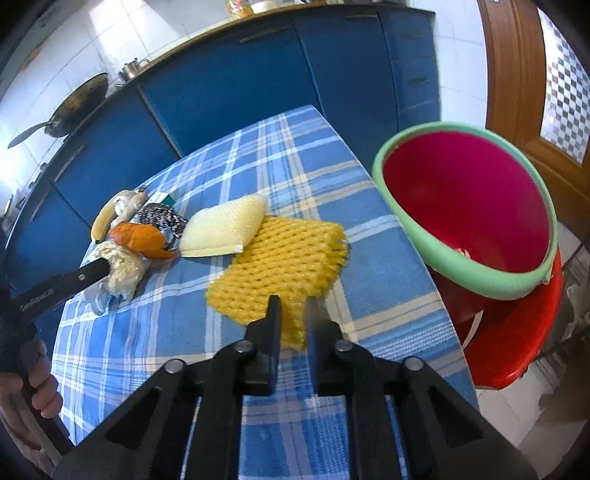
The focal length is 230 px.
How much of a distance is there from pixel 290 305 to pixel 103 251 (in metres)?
0.200

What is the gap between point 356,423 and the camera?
44 mm

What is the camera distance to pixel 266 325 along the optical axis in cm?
9.6

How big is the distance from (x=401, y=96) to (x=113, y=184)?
1.127 m

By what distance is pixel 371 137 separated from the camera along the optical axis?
2.724 ft

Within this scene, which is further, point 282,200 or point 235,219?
point 282,200

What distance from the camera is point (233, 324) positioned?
0.144 meters

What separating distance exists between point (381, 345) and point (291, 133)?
0.293 m

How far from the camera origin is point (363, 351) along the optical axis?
7.4 cm

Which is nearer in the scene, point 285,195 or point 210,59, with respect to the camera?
point 285,195

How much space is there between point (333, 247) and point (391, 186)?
0.160 metres

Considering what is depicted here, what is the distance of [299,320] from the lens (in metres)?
0.122

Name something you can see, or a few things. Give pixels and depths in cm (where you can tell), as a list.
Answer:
- bin (424,244): 14.8 cm
- yellow foam net (284,259)
- red stool (516,351)

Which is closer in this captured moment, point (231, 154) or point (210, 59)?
point (231, 154)

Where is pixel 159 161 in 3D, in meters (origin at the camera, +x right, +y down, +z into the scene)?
(-0.379, -0.234, 0.531)

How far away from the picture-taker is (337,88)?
2.063 feet

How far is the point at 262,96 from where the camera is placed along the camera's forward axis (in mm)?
553

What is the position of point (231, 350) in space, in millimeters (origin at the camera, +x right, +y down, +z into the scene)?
(-23, 39, 75)
